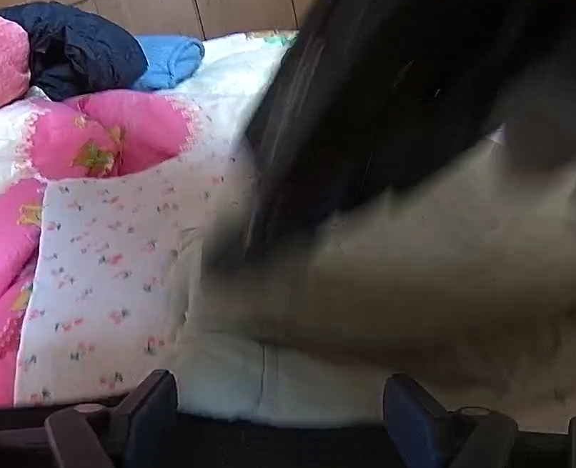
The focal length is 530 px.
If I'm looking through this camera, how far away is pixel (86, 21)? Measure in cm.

76.5 centimetres

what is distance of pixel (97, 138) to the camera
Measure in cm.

61.5 centimetres

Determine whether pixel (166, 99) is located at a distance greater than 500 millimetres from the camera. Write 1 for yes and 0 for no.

1

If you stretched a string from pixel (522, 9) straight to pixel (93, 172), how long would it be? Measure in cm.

52.9 centimetres

